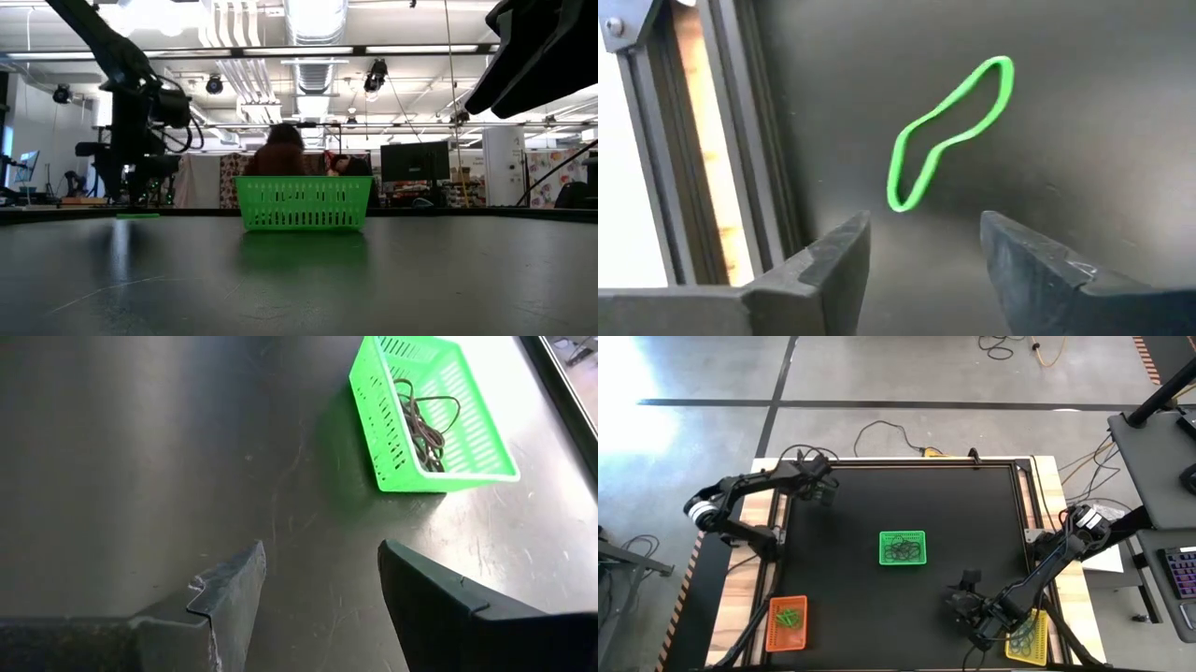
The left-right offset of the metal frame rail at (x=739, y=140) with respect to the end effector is 9.3 cm to the left.
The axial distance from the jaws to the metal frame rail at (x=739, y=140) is 5.3 cm.
